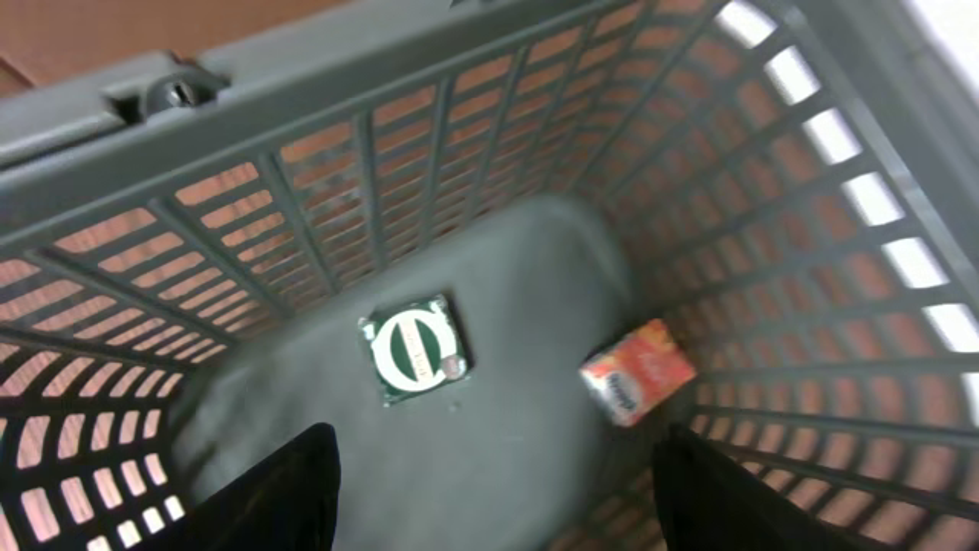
Query: In the photo, is the green packet at [409, 334] right or left of the orange packet at [640, 372]?
1: left 2: right
Result: 1: left
Query: Would 6.6in of travel straight ahead put the fingertips short of the green packet at [409, 334]?
1: No 2: Yes
Result: 2: Yes
